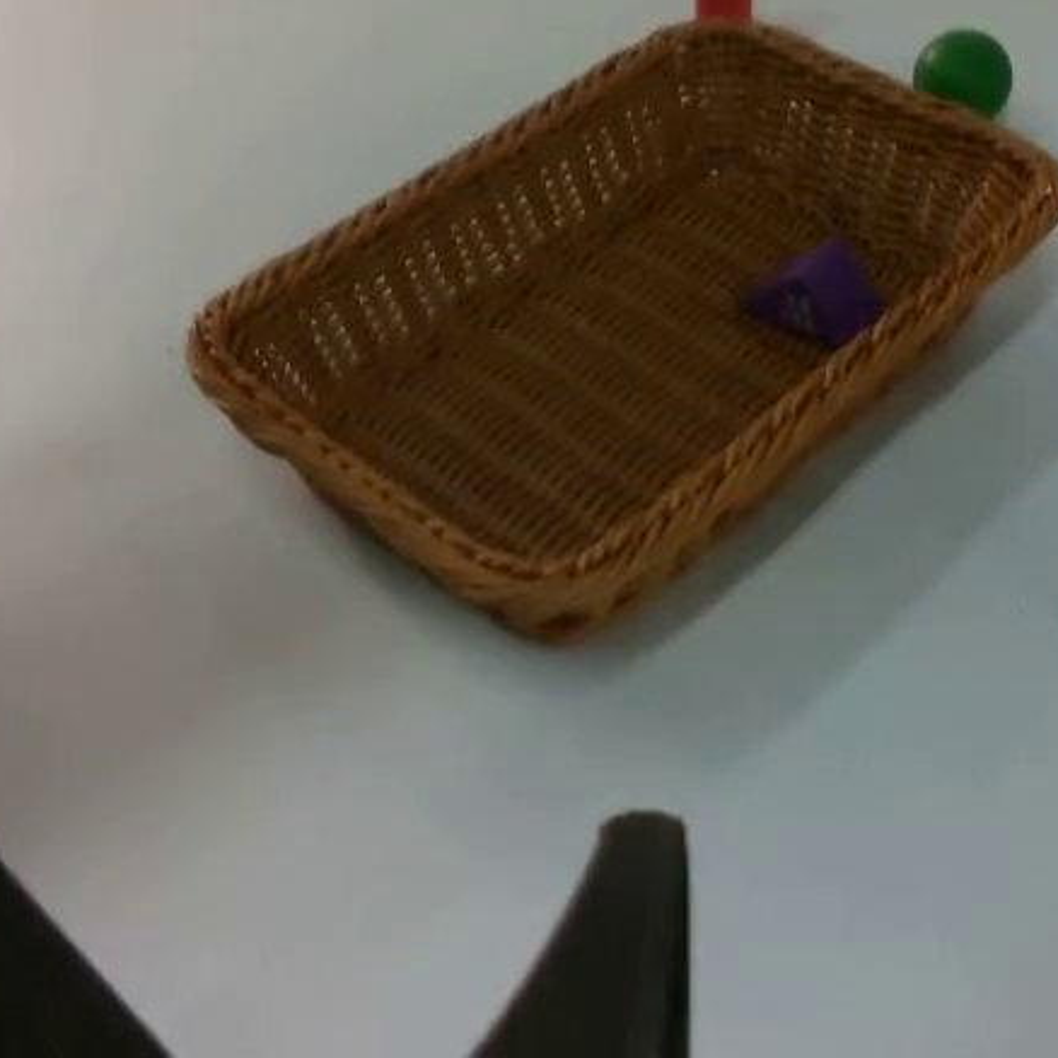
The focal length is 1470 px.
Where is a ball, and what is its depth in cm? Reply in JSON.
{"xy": [965, 66], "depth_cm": 66.2}
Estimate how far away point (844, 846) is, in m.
0.436
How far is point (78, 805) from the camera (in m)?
0.454
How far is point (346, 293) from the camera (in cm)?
54.9
